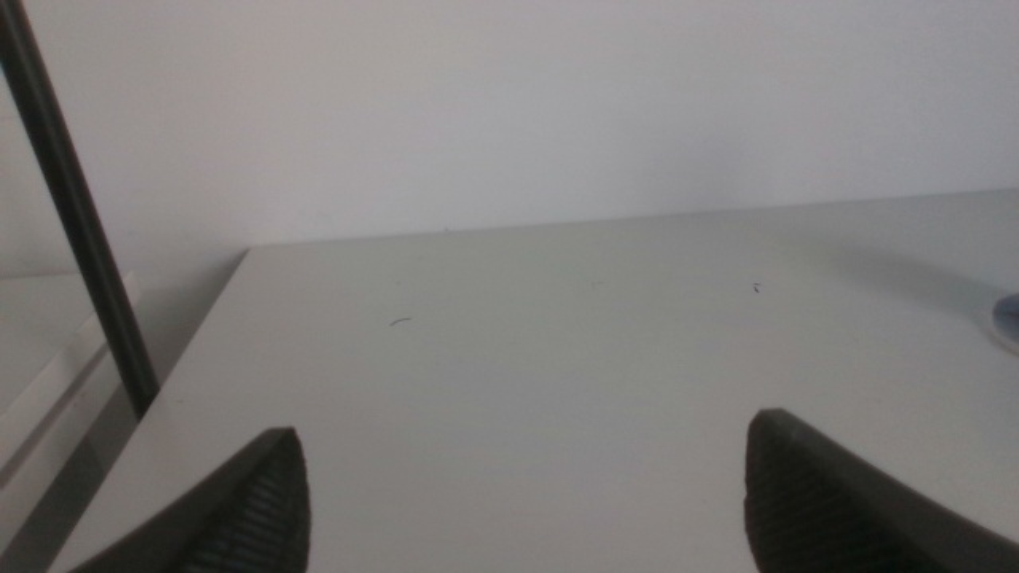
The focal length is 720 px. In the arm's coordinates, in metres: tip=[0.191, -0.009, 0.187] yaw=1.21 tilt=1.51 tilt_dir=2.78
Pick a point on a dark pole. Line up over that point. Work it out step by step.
Dark pole: pixel (72, 207)
Where the gripper would land: below the picture
Error right in the picture ≈ -0.248 m
Error up in the picture ≈ 0.293 m
Picture right, in the arm's axes = (cos(yaw), sin(yaw)) = (cos(1.21), sin(1.21)) = (0.353, 0.936)
Picture up, in the arm's axes = (-sin(yaw), cos(yaw)) = (-0.936, 0.353)
Move = error right × picture right + error up × picture up = -0.248 × (0.353, 0.936) + 0.293 × (-0.936, 0.353) = (-0.362, -0.129) m
Goal = tip + move = (0.191, -0.009) + (-0.362, -0.129) = (-0.171, -0.138) m
Length of the move = √((-0.362)² + (-0.129)²) = 0.384 m
Lined up before moving (within 0.02 m)? 0.384 ≥ 0.02, so no
